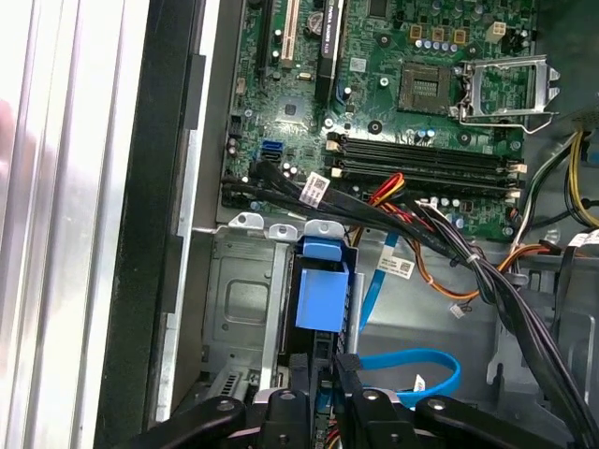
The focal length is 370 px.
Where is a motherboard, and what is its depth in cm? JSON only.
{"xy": [352, 88], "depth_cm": 30.9}
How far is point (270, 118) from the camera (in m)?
0.31
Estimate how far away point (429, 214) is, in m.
0.27
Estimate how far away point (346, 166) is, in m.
0.30
